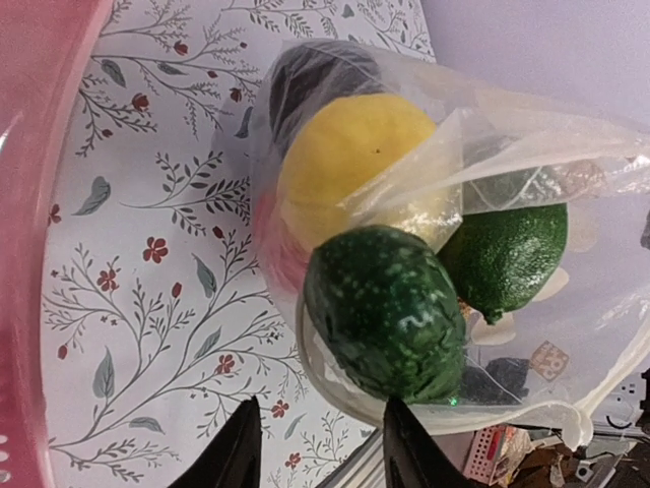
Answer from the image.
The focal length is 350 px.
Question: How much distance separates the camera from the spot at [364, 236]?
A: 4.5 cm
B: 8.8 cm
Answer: B

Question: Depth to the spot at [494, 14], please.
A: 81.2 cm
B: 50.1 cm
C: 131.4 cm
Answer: B

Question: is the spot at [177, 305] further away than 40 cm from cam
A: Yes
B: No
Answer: B

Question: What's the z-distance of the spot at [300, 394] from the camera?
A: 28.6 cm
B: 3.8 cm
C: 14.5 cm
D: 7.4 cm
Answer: A

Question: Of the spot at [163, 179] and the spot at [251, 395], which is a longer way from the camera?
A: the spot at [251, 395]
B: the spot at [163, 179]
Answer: A

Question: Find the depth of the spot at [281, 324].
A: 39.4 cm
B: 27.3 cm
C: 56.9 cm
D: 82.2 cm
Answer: B

